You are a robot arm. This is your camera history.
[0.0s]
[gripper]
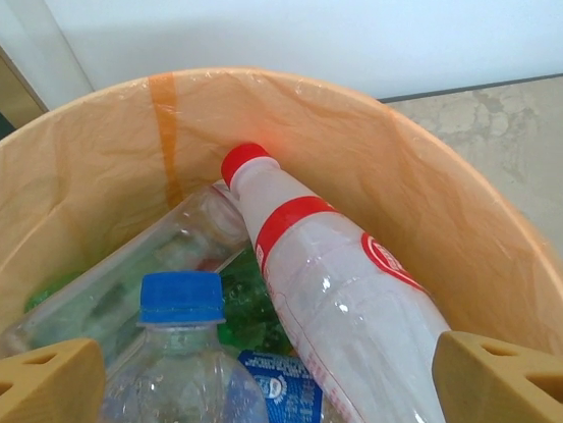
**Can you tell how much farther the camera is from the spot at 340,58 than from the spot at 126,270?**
Looks like 0.279 m.

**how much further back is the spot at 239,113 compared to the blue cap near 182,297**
My estimate is 0.053 m.

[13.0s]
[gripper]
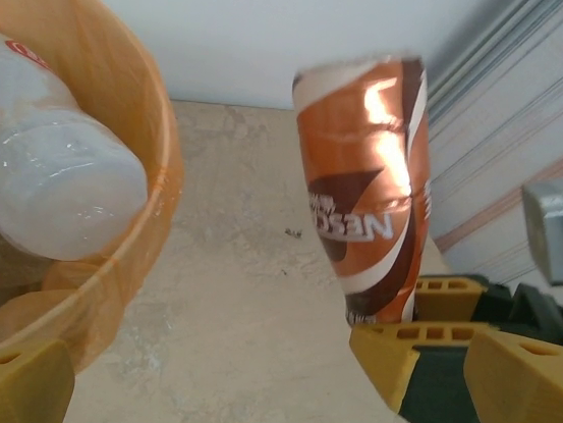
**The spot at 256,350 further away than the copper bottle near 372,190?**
Yep

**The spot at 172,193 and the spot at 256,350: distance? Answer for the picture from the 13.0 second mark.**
Around 0.343 m, point to point.

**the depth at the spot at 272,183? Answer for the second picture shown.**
0.652 m.

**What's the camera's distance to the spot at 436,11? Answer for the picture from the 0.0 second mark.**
That's 0.451 m.

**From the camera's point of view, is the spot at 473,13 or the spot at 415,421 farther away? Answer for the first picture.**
The spot at 473,13 is further.

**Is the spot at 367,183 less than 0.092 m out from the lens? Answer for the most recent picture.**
Nope

